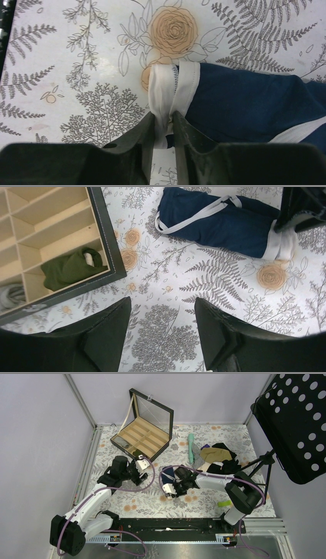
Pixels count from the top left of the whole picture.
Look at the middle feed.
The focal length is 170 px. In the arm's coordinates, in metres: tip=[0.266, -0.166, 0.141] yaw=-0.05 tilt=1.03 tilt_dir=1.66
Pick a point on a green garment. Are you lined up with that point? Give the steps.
Green garment: at (71, 268)
Going straight down, the gripper lands at: (180, 303)
Offset right in the image ≈ -0.161 m
Offset up in the image ≈ 0.053 m
Image right, in the arm's axes = (cos(yaw), sin(yaw)) = (cos(-0.05), sin(-0.05)) = (0.999, -0.050)
Image up, in the arm's axes = (-sin(yaw), cos(yaw)) = (0.050, 0.999)
Move = offset right × image right + offset up × image up = -0.161 × (0.999, -0.050) + 0.053 × (0.050, 0.999) = (-0.158, 0.061) m
Target = tip + move = (0.266, -0.166) + (-0.158, 0.061) = (0.108, -0.105) m
Length of the move = √((-0.158)² + 0.061²) = 0.169 m
Lined up (within 0.02 m)? 0.169 ≥ 0.02, so no
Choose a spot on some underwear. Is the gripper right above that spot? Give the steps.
Underwear: at (227, 224)
Going straight down, the gripper lands at: (180, 303)
Offset right in the image ≈ 0.076 m
Offset up in the image ≈ 0.119 m
Image right, in the arm's axes = (cos(yaw), sin(yaw)) = (cos(-0.05), sin(-0.05)) = (0.999, -0.050)
Image up, in the arm's axes = (-sin(yaw), cos(yaw)) = (0.050, 0.999)
Move = offset right × image right + offset up × image up = 0.076 × (0.999, -0.050) + 0.119 × (0.050, 0.999) = (0.082, 0.115) m
Target = tip + move = (0.266, -0.166) + (0.082, 0.115) = (0.348, -0.051) m
Length of the move = √(0.082² + 0.115²) = 0.141 m
Lined up (within 0.02 m)? 0.141 ≥ 0.02, so no
